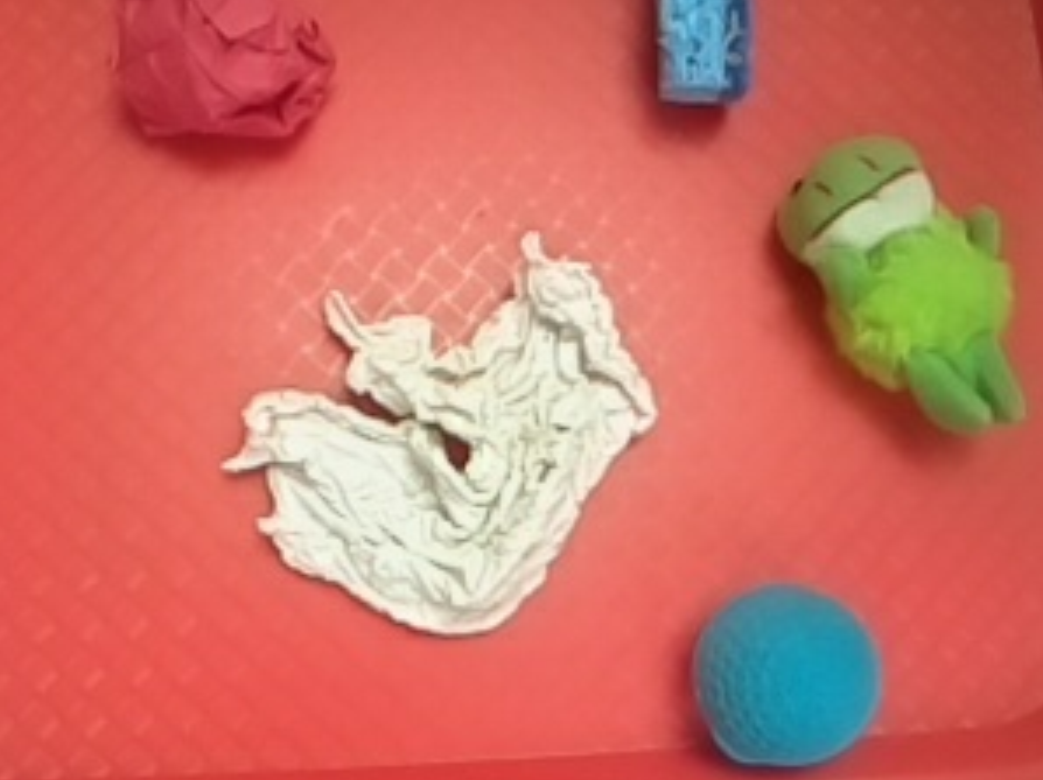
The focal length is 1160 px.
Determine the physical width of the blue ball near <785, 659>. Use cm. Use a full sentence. The estimated width of the blue ball near <785, 659> is 4.1 centimetres.
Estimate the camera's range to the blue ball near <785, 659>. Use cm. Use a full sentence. In camera coordinates, the blue ball near <785, 659> has a depth of 25.4 centimetres.
